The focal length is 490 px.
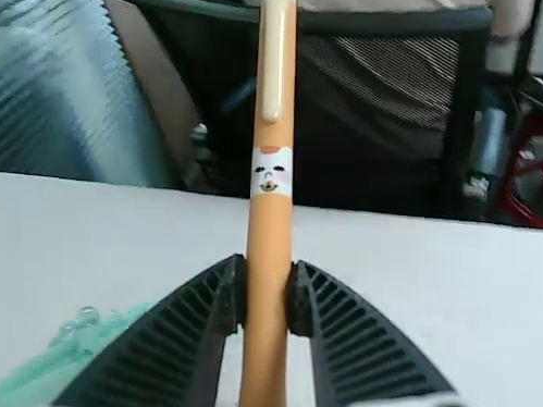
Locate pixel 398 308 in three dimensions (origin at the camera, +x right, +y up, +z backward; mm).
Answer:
(125, -103, -478)

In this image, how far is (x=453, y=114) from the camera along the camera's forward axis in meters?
0.63

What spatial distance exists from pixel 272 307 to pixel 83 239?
506 millimetres

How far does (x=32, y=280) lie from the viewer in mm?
550

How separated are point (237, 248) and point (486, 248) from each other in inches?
10.84

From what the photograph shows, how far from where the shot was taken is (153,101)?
1194mm

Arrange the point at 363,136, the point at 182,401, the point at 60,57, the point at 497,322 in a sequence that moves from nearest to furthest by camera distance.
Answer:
the point at 182,401, the point at 497,322, the point at 363,136, the point at 60,57

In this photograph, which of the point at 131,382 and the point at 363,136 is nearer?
the point at 131,382

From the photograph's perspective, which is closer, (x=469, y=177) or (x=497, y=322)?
(x=497, y=322)

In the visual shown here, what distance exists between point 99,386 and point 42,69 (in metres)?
0.99

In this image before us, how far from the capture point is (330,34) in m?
0.60

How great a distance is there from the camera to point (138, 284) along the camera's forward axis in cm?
53.1

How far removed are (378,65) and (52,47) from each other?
66.5 cm

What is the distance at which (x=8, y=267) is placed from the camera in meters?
0.57

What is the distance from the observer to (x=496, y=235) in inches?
21.36

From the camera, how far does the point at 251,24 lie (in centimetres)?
59.6

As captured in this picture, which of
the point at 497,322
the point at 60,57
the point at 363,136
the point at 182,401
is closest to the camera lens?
the point at 182,401

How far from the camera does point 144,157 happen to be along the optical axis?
4.024 feet

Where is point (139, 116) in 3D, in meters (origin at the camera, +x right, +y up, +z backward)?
(-0.314, 0.207, -1.191)

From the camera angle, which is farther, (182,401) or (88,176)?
(88,176)

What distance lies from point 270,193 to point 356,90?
1.749 ft

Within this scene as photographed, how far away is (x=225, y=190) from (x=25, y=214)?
1.072 feet

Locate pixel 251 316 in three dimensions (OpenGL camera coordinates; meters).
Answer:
(-0.005, -0.031, -0.138)
